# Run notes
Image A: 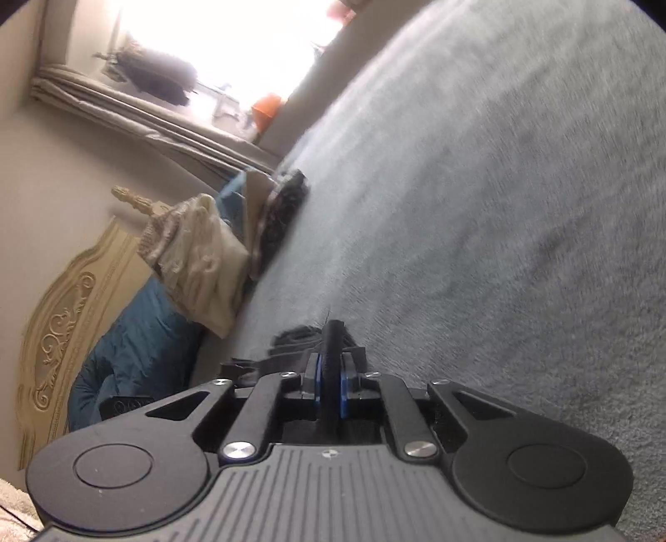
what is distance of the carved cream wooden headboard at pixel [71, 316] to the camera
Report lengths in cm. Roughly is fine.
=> 106
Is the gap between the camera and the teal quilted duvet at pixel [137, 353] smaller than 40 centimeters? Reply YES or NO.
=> NO
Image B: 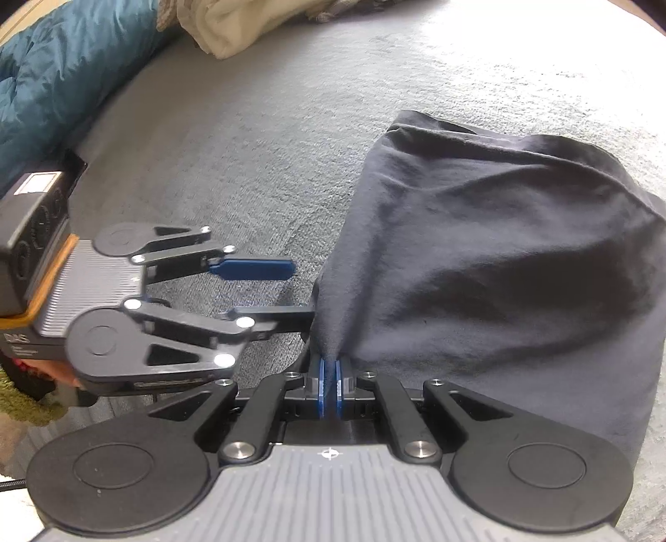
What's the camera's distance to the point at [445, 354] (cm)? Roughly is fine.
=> 13
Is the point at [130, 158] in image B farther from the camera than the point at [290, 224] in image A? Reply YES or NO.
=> NO
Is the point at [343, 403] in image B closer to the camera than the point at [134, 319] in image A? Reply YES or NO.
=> YES
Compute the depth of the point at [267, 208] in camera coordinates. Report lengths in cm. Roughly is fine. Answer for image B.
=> 24
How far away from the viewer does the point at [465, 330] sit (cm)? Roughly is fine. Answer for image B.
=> 13
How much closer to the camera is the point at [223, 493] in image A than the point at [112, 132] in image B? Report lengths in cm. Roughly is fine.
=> 36
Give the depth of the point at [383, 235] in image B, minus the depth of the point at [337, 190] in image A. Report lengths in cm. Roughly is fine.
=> -33
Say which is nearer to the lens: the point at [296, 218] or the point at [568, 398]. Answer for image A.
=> point at [568, 398]
